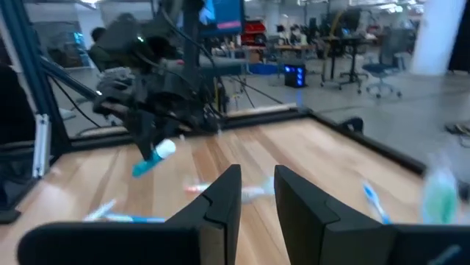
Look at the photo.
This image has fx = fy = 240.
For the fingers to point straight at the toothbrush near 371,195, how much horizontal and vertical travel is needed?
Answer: Right 21.3 centimetres, down 17.7 centimetres
